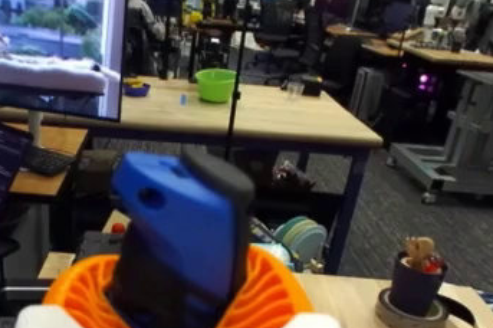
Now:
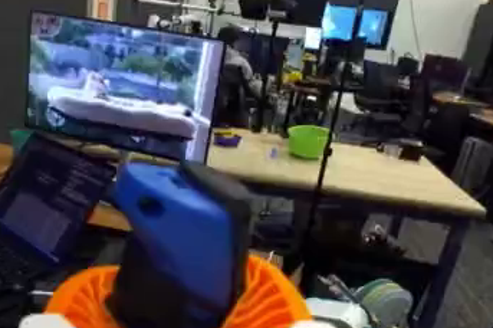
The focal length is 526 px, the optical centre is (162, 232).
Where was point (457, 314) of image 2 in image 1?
[363, 237]
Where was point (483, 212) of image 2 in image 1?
[380, 141]
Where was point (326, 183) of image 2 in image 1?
[237, 127]
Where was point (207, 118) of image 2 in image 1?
[117, 71]
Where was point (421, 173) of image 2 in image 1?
[323, 108]
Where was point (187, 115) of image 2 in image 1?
[96, 70]
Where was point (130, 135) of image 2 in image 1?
[38, 95]
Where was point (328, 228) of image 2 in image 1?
[242, 169]
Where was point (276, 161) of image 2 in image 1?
[187, 108]
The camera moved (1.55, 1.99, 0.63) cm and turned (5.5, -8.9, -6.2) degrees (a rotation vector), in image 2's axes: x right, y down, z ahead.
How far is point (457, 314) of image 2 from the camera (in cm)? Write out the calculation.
Match in image 1: (363, 237)
Lens distortion: small
With the camera's turn undone = (363, 237) rotated by (-5.5, 8.9, 6.2) degrees = (461, 318)
Disparity in x = 461 - 457 = 4 px, too small to triangulate
Estimated depth ≈ 273.5 cm
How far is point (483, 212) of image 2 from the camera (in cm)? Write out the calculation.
Match in image 1: (380, 141)
Lens distortion: small
With the camera's turn undone = (380, 141) rotated by (-5.5, 8.9, 6.2) degrees = (487, 217)
Disparity in y = 217 - 212 = 5 px, too small to triangulate
Estimated depth ≈ 206.4 cm
